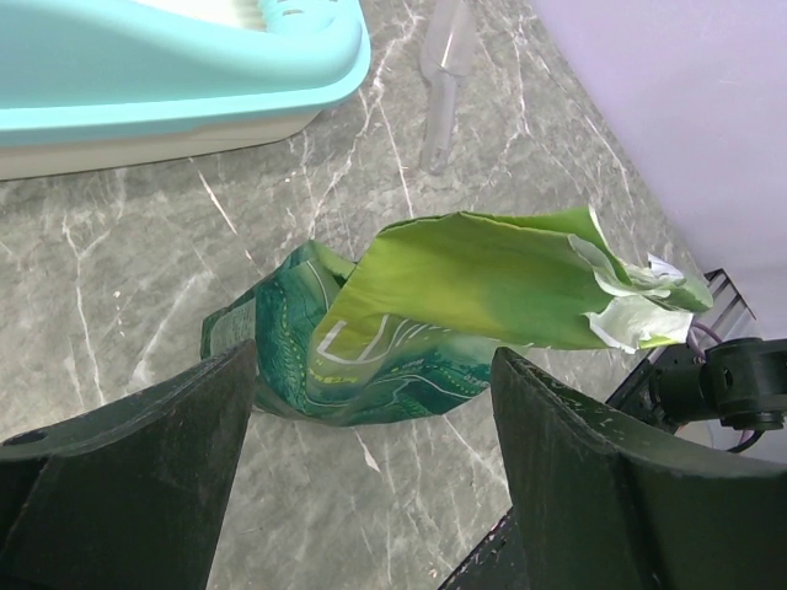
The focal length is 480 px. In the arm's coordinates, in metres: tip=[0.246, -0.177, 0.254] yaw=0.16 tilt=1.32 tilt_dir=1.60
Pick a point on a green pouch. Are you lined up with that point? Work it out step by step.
Green pouch: at (389, 337)
Where the gripper would land, going straight down: (233, 440)
Offset right in the image ≈ 0.033 m
Offset up in the image ≈ 0.027 m
Image right, in the arm's axes = (cos(yaw), sin(yaw)) = (cos(0.16), sin(0.16)) = (0.987, 0.159)
Image up, in the arm's axes = (-sin(yaw), cos(yaw)) = (-0.159, 0.987)
Move = offset right · image right + offset up · image up = 0.033 · (0.987, 0.159) + 0.027 · (-0.159, 0.987) = (0.028, 0.032) m
Target = tip + move = (0.246, -0.177) + (0.028, 0.032) = (0.274, -0.145) m
Distance to move = √(0.028² + 0.032²) = 0.043 m
Lined up (within 0.02 m)? 0.043 ≥ 0.02, so no
